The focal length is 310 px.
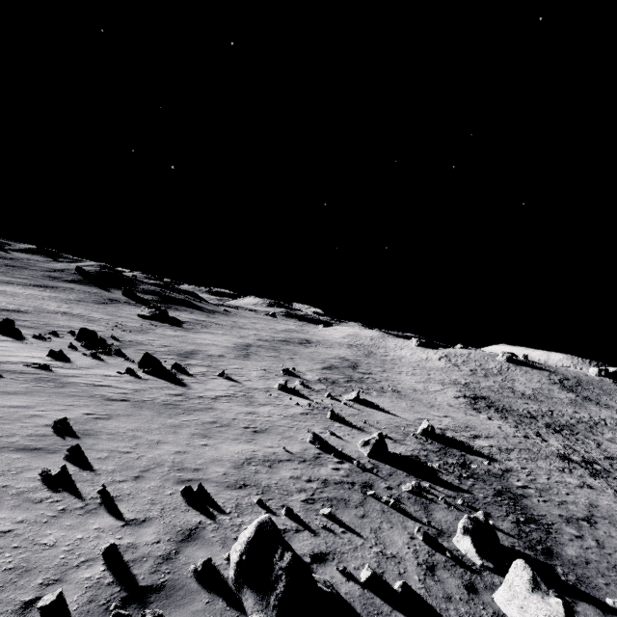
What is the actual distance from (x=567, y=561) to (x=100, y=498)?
14.7 metres

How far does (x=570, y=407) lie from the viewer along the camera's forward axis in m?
49.4

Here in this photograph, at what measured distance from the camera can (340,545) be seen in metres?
8.00

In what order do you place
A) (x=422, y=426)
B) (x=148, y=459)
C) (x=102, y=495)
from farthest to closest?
(x=422, y=426) > (x=148, y=459) > (x=102, y=495)

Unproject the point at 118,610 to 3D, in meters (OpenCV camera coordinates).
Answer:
(-2.59, 4.11, 4.19)

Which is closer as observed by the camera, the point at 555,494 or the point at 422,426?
the point at 555,494

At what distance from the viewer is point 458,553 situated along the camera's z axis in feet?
30.6

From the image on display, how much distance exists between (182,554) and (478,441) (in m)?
24.6

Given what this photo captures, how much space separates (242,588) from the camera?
5.38 m

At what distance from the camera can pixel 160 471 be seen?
900 cm

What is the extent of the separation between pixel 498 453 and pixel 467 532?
15.2 meters

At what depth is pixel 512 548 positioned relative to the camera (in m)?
10.5

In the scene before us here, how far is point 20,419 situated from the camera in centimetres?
988

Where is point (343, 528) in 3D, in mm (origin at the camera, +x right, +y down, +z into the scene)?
(1005, 6293, 8812)

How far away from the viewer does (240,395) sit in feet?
71.0

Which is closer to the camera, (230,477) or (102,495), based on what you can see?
(102,495)

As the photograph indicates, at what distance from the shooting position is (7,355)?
18672mm

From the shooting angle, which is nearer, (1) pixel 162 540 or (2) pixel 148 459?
(1) pixel 162 540

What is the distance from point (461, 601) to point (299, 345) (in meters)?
58.8

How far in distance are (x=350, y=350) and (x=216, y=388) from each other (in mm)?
55255

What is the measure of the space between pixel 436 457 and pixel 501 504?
173 inches

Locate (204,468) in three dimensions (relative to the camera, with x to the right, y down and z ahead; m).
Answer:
(-3.37, 5.19, 10.03)

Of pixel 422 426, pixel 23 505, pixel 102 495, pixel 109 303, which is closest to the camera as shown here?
pixel 23 505
